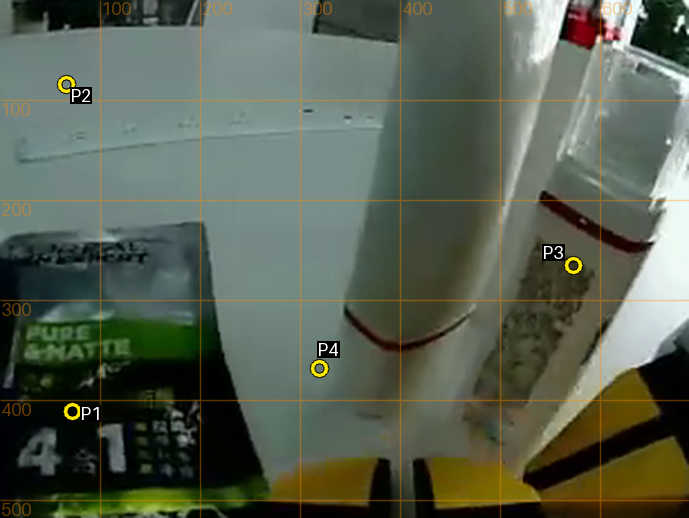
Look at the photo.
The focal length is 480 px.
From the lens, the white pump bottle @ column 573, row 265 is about 10.0 cm away.
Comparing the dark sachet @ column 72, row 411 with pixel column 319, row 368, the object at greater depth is pixel column 319, row 368.
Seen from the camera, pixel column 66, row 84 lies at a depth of 38.5 cm.
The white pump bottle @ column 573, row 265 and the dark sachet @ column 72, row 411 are 14.1 cm apart.
